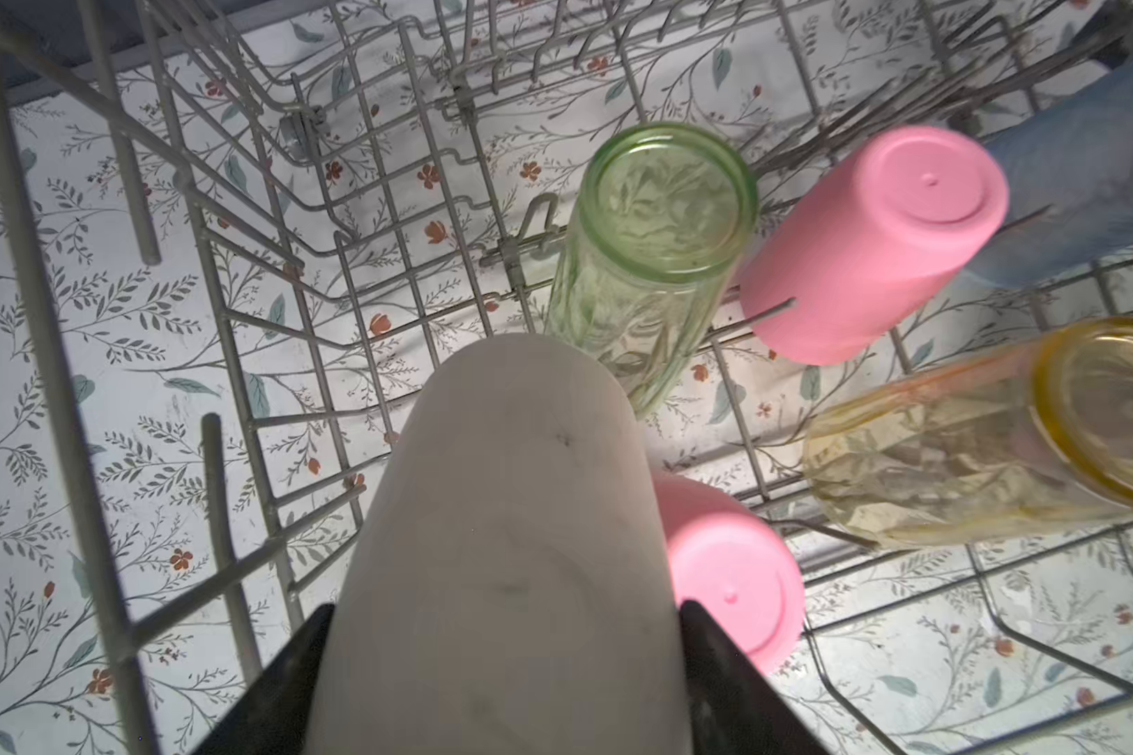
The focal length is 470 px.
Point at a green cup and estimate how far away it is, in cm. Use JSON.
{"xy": [666, 208], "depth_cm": 16.0}
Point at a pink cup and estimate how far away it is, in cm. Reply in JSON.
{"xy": [898, 217], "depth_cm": 18.9}
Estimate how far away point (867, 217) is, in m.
0.19
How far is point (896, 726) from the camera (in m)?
0.31
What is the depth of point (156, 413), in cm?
33.2
